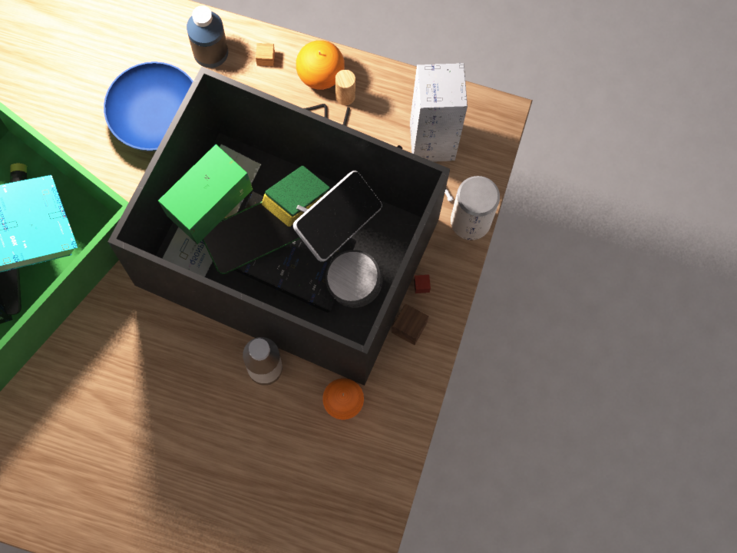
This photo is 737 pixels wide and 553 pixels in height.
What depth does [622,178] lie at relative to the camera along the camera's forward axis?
2780mm

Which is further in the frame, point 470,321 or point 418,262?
point 470,321

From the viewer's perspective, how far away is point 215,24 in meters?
1.875

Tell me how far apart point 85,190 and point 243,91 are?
1.134 ft

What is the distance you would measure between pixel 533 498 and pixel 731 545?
0.439m

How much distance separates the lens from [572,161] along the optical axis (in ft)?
9.155

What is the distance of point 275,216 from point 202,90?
0.222m

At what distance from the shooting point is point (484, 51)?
287.1cm

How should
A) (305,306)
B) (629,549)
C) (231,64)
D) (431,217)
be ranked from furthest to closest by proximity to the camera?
(629,549) → (231,64) → (305,306) → (431,217)

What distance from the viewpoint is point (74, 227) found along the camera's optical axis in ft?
6.159

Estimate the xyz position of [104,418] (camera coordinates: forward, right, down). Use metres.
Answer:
(1.792, -0.407, 0.219)

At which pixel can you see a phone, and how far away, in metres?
(246, 238), 1.756 metres

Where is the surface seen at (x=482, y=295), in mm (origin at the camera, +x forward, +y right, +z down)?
(2690, 263, 43)

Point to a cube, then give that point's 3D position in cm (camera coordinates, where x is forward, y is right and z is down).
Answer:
(410, 324), at (180.1, 6.5, 7.4)

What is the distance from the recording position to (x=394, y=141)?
6.346 feet

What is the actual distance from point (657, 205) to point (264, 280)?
4.300 ft

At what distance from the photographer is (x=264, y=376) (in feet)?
5.744

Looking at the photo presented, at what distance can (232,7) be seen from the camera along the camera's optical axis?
289.3 centimetres

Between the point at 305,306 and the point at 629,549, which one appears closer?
the point at 305,306
